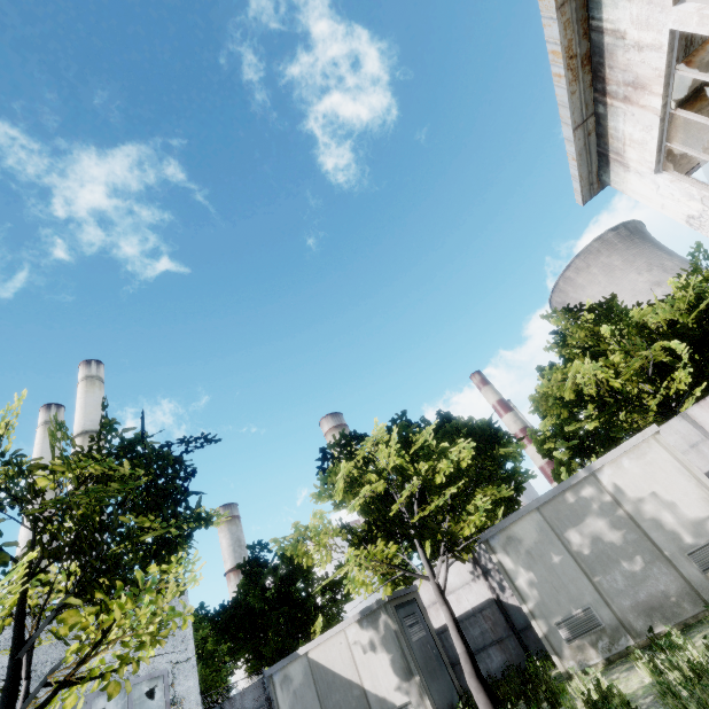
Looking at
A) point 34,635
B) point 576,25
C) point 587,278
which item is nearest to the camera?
point 34,635

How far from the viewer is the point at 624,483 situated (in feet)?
30.2

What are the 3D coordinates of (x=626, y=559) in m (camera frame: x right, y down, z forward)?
(6.51, 4.89, 8.70)

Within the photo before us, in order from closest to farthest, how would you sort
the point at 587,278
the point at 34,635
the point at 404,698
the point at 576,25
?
1. the point at 34,635
2. the point at 576,25
3. the point at 404,698
4. the point at 587,278

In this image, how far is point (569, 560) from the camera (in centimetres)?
930

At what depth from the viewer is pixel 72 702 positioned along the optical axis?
7977 mm

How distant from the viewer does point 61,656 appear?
1210 centimetres

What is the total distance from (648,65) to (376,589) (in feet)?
45.8

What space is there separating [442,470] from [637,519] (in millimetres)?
4684

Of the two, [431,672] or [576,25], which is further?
[431,672]

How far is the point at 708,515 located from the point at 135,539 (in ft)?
41.1

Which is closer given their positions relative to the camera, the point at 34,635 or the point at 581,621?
the point at 34,635

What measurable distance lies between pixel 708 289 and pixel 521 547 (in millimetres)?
12713

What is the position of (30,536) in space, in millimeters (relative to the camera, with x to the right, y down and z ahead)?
(-25135, 14124, 28921)

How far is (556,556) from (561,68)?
12.0m

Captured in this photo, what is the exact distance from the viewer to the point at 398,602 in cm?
1176

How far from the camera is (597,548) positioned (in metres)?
9.07

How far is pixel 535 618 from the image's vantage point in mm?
9285

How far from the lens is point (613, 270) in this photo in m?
72.7

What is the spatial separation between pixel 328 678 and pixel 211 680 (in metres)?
15.8

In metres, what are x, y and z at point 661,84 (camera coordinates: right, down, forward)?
(6.37, -5.60, 7.49)

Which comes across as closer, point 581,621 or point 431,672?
point 581,621

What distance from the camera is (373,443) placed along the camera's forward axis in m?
10.9
